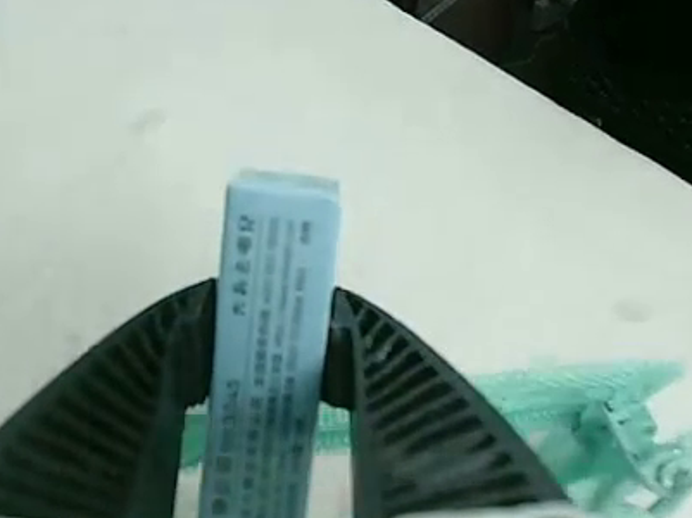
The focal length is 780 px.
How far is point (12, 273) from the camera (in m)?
0.34
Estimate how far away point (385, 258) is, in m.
0.37
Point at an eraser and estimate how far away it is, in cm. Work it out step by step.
Position in the image: (278, 337)
Opposite edges: (212, 374), (320, 384)
Size in pixels = sqrt((320 - 212)^2 + (384 - 374)^2) = 108 px
True size: about 1.7 cm
Depth = focal length * true size / size in pixels = 780 * 1.7 / 108 = 12.3 cm
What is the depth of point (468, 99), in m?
0.45
